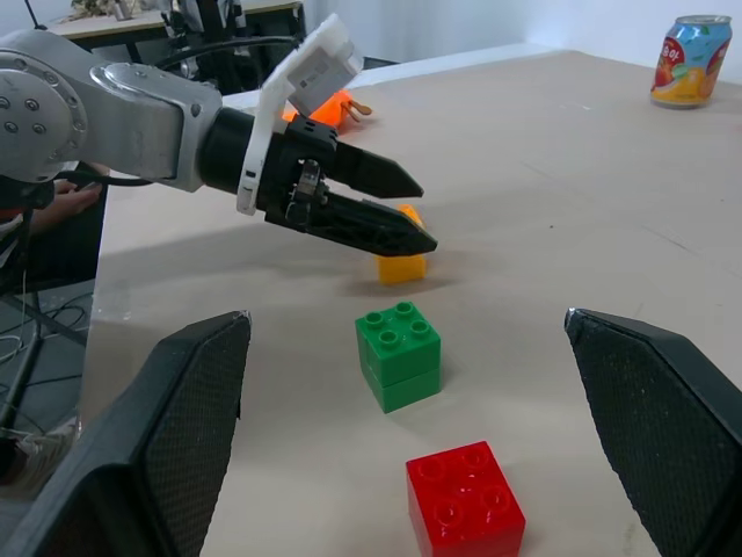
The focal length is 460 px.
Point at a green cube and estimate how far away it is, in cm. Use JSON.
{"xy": [398, 342], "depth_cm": 20.1}
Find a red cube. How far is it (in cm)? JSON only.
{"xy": [465, 511], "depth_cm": 13.9}
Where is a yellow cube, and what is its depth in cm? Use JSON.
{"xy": [395, 269], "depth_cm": 29.1}
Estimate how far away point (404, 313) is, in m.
0.213
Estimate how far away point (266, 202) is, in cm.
26.0
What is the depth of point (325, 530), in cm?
17.1
